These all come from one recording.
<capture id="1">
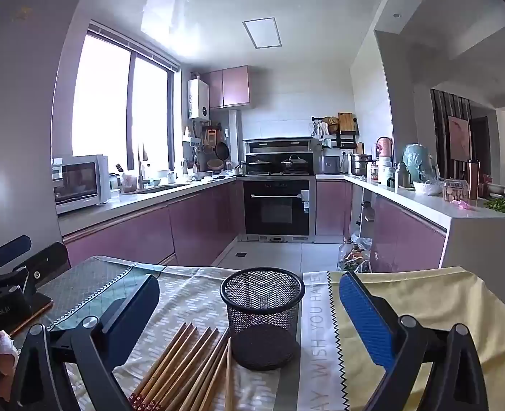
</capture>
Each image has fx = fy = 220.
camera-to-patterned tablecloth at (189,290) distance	38 cm
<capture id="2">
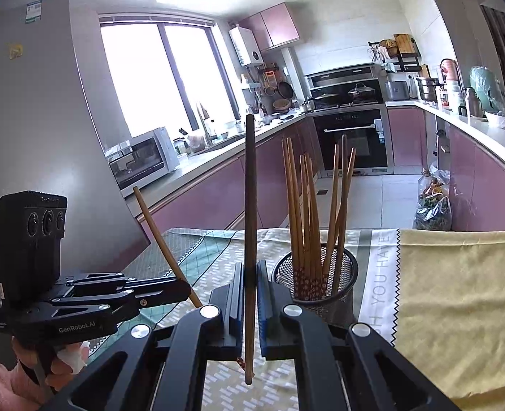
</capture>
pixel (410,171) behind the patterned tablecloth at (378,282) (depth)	166 cm
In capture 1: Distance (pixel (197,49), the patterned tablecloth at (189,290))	254 cm
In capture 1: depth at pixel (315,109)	270 cm
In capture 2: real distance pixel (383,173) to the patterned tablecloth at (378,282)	229 cm
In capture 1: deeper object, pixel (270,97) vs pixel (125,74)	Pixel (270,97)
